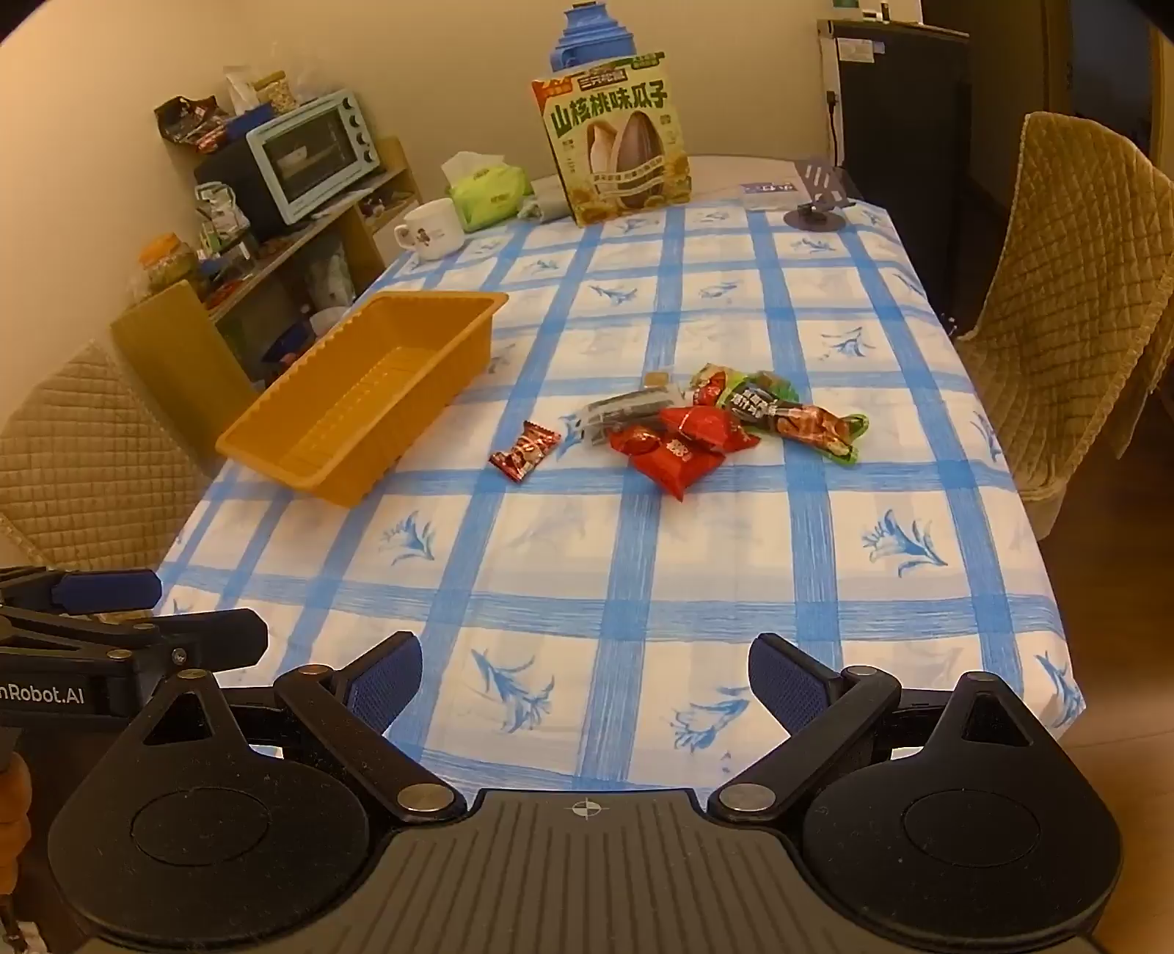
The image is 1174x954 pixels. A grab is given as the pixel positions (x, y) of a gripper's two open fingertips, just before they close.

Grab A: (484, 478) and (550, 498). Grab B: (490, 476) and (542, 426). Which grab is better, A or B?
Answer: B

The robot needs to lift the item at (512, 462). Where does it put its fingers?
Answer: [[496, 489], [555, 423]]

